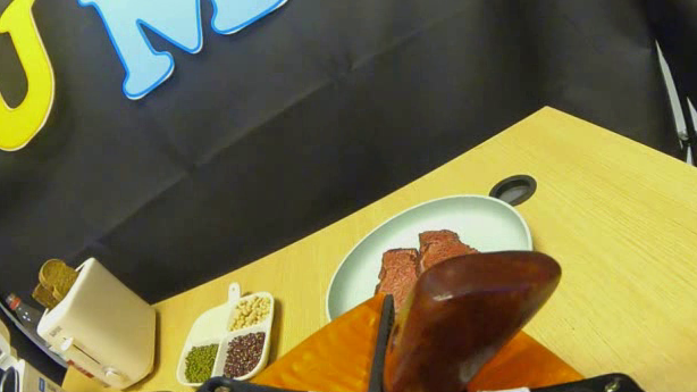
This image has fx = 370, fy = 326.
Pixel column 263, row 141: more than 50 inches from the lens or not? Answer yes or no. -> no
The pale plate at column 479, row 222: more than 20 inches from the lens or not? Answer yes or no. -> no
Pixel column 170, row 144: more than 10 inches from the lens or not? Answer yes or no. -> yes
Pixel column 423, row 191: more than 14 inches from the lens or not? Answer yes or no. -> yes
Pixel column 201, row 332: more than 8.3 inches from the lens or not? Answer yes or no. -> yes
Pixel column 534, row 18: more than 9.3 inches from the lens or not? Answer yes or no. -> yes
